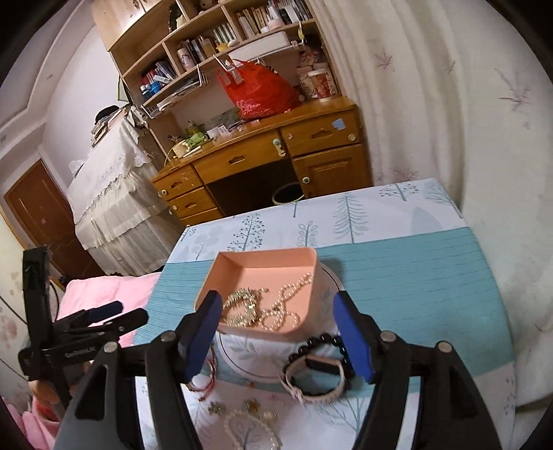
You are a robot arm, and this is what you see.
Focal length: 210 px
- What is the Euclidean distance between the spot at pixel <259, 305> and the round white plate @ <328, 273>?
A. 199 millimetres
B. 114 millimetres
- B
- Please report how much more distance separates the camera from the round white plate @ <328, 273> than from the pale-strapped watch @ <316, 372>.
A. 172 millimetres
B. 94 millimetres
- B
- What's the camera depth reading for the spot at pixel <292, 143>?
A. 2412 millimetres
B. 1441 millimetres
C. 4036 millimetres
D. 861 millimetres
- D
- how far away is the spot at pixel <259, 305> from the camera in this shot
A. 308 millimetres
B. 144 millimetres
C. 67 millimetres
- A
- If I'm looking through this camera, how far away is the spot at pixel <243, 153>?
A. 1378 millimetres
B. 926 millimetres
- B
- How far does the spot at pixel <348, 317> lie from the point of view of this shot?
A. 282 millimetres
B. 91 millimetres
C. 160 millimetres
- B
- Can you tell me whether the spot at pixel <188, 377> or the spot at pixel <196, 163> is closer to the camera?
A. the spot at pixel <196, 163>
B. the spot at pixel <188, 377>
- B
